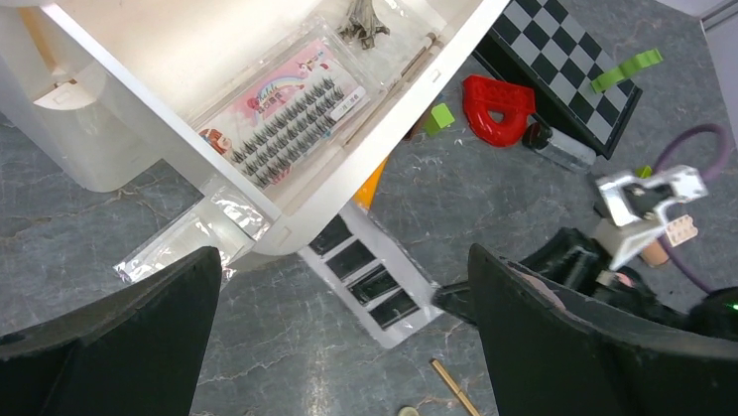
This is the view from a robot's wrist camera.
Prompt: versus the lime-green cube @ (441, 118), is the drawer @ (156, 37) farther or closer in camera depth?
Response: closer

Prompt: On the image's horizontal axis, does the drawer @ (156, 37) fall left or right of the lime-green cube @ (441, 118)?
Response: left

